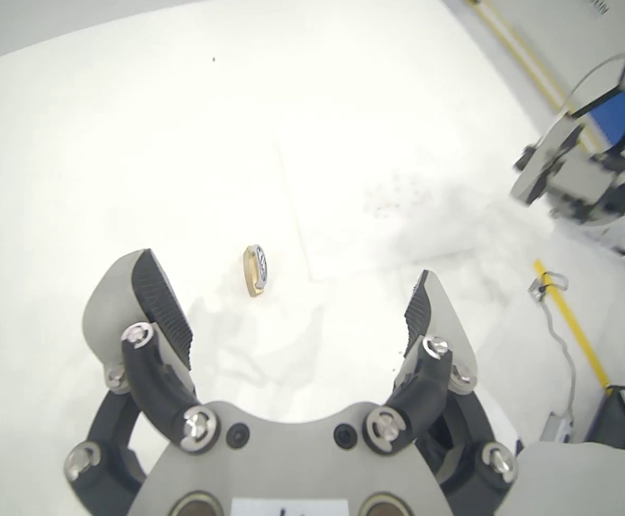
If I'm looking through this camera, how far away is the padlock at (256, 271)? Somewhere near 221mm.
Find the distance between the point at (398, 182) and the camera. The depth is 355mm.
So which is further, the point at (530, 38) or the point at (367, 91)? Looks like the point at (530, 38).
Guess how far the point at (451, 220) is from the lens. That's 380mm.
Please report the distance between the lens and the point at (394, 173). Looks like 356mm.
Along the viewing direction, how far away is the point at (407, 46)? Maybe 439mm.
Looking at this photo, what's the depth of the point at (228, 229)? About 257mm.
